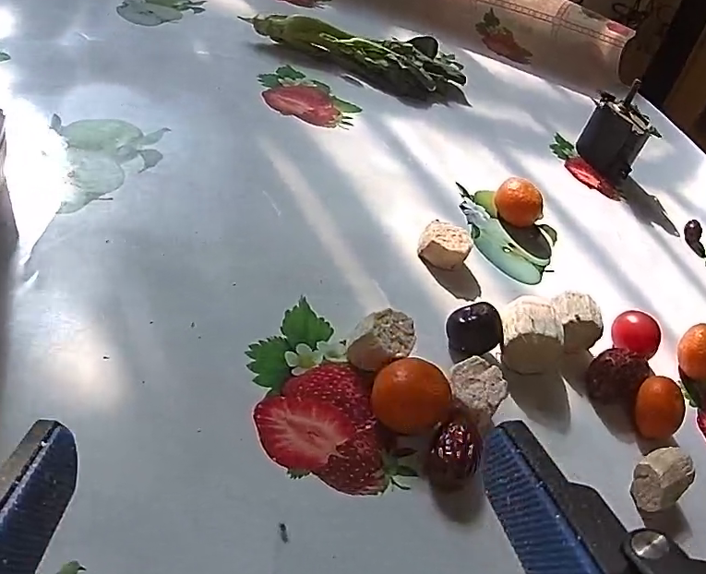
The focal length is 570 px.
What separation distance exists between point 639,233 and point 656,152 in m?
0.200

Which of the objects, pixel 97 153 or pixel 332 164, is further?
pixel 332 164

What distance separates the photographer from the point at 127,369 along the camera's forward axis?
0.209m

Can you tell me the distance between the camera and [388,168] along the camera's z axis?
0.365 meters

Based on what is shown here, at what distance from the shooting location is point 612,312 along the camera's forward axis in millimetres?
340

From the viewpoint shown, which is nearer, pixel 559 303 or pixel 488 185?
pixel 559 303

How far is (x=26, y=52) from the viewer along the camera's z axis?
13.57 inches

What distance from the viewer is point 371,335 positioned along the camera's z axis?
23.3 cm

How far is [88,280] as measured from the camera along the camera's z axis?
0.761 ft

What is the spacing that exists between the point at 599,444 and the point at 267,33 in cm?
39.5

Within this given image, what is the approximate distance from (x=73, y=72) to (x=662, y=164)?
575mm

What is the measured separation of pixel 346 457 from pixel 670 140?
57.2cm

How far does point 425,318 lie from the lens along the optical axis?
28.1 centimetres

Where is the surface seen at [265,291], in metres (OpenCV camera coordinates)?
(-0.040, 0.002, 0.260)

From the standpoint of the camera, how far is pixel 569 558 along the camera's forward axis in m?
0.077

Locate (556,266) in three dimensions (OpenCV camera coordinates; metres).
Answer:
(0.134, -0.013, 0.354)

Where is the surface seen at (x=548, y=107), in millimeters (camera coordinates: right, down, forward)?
(211, -186, 555)

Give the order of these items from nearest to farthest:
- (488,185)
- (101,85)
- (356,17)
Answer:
(101,85), (488,185), (356,17)

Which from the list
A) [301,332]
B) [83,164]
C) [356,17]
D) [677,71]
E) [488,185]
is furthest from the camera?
[677,71]

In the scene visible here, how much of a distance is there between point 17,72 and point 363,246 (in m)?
0.267

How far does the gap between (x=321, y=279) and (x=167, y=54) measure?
9.56 inches

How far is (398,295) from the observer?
0.286 metres

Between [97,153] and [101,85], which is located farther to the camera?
[101,85]
